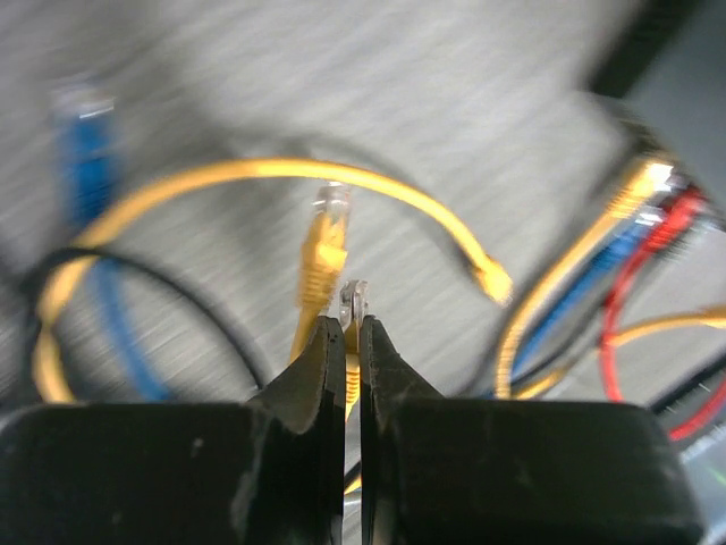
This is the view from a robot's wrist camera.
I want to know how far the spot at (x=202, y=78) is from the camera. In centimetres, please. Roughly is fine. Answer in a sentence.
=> The spot at (x=202, y=78) sits 14 centimetres from the camera.
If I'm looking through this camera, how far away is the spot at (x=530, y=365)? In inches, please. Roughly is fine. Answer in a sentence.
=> The estimated depth of the spot at (x=530, y=365) from the camera is 11 inches.
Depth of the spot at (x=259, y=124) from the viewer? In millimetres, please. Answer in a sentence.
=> The range from the camera to the spot at (x=259, y=124) is 158 millimetres.
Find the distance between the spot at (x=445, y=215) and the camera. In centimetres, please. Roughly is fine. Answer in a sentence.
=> The spot at (x=445, y=215) sits 19 centimetres from the camera.
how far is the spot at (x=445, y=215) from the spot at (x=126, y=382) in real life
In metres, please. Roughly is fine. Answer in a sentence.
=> A string stretched from the spot at (x=126, y=382) to the spot at (x=445, y=215) would measure 0.16 metres.
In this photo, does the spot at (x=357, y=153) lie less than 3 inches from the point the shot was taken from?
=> no
